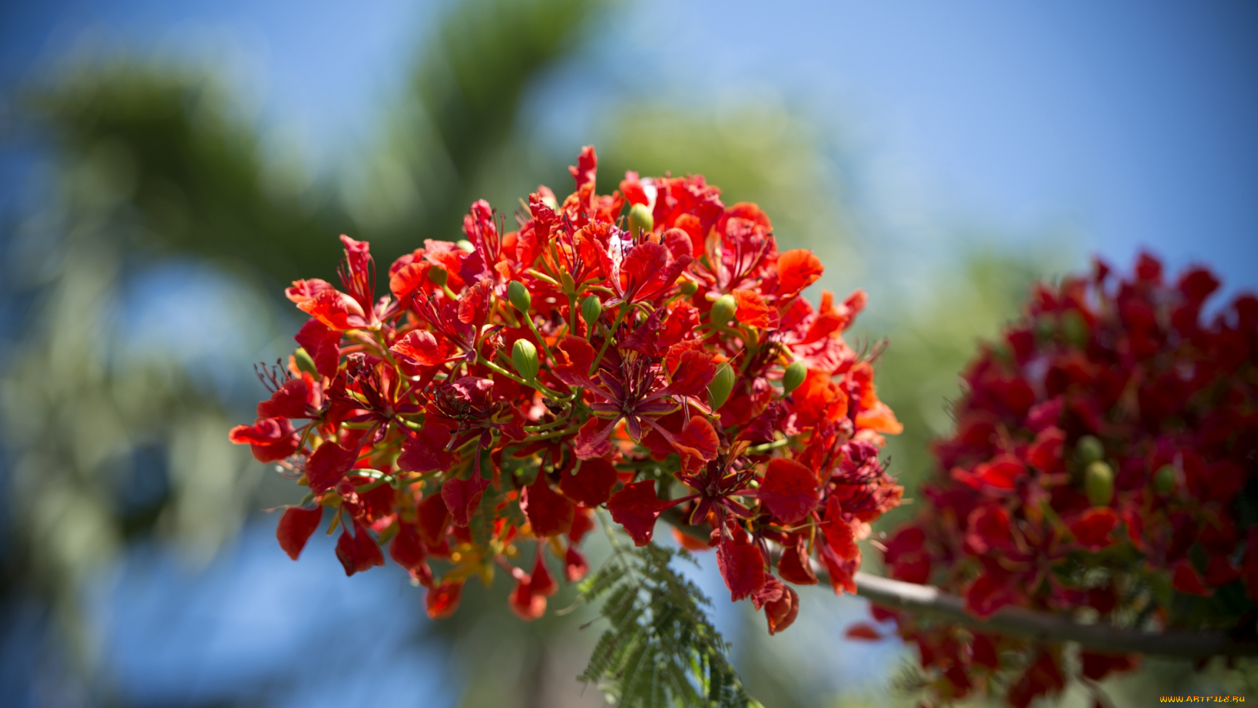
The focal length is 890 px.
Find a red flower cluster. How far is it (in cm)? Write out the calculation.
Location: (584, 400)
Endpoints: (232, 434), (876, 400)
Apparent size = √((876 − 232)² + (434 − 400)²) = 645 px
Real size ≈ 27.0 cm
Distance from the camera = focal length × real size ÷ apparent size = 890 × 27.0 ÷ 645 = 37.3 cm
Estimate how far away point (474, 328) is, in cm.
35.5
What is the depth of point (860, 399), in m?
0.420
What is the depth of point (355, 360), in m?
0.376
